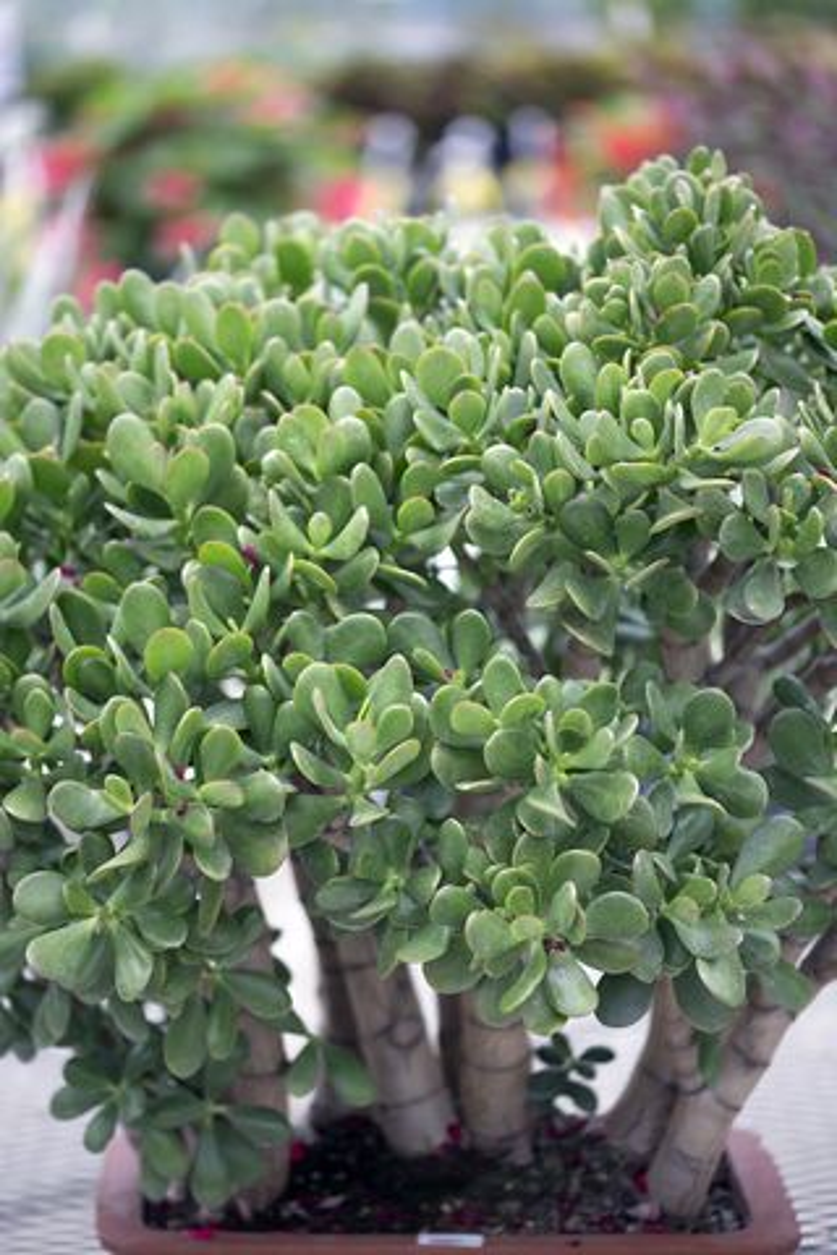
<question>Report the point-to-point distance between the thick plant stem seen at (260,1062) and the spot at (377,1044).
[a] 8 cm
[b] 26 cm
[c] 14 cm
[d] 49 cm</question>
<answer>a</answer>
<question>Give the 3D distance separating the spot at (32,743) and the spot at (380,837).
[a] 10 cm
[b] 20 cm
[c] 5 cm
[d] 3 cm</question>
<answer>b</answer>
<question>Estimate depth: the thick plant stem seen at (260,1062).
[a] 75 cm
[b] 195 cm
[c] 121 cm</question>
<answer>b</answer>
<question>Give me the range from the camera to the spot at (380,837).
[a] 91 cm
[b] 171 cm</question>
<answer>b</answer>
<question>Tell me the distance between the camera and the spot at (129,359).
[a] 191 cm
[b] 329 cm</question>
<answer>a</answer>
